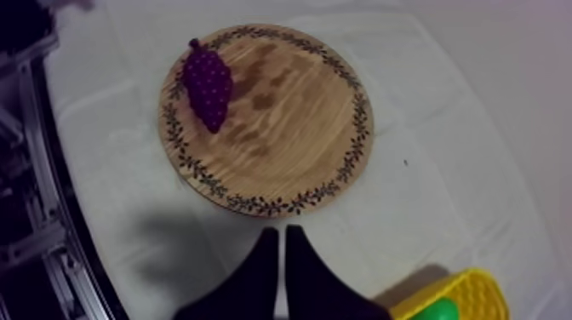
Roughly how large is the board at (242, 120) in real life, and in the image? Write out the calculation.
Actual size ≈ 30.1 cm
Endpoints: (159, 120), (372, 120)
Size in the image = 372 - 159 = 213 px
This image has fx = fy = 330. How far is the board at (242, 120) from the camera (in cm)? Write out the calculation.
Distance = focal length · actual size / size in the image = 330 · 30.1 / 213 = 46.6 cm
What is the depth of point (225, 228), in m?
0.392
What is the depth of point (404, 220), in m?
0.452
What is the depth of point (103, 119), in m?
0.399
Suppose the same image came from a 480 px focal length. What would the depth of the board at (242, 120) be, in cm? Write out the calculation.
Distance = focal length · actual size / size in the image = 480 · 30.1 / 213 = 67.8 cm
